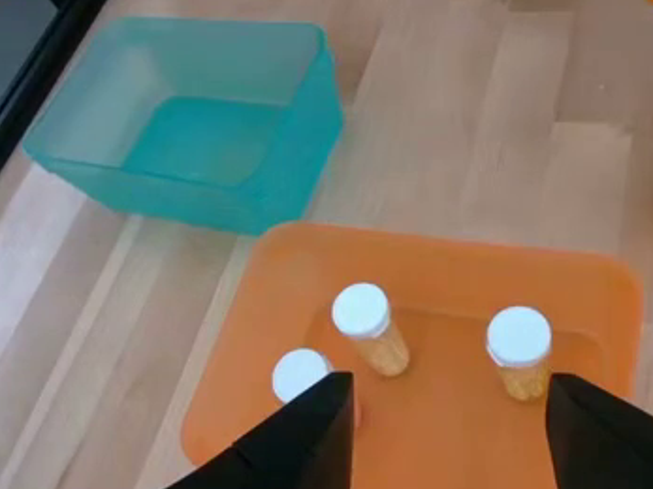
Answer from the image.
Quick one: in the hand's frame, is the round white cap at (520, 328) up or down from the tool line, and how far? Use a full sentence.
The TCP, moving up or down in the gripper frame to center on the round white cap at (520, 328), needs to go 0.04 metres down.
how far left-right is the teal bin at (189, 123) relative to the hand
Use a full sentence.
Seen from the wrist camera, the teal bin at (189, 123) is offset from the fingertips by 0.17 metres to the left.
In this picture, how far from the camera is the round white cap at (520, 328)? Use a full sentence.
The scene depth at the round white cap at (520, 328) is 0.26 metres.
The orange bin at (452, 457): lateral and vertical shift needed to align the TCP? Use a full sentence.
The sideways and vertical offset from the gripper's axis to the orange bin at (452, 457) is 0.02 metres to the right and 0.12 metres down.
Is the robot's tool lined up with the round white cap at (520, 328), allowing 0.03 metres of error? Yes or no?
No
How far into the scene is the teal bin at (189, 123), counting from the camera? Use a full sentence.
In this image, the depth of the teal bin at (189, 123) is roughly 0.47 metres.
